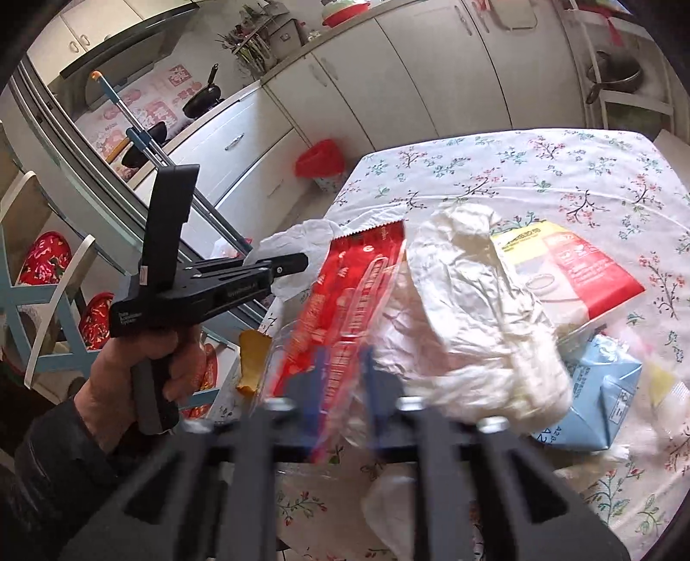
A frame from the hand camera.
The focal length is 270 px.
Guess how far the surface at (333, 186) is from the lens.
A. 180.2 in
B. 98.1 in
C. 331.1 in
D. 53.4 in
D.

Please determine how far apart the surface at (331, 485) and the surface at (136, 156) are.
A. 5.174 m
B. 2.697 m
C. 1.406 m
C.

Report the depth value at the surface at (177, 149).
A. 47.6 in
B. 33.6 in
B.

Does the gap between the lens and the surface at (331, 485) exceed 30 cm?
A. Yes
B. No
B.

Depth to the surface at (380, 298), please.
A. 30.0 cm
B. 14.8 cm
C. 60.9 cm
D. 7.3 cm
B.

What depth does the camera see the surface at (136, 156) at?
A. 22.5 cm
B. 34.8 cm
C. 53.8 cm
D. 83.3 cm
D.

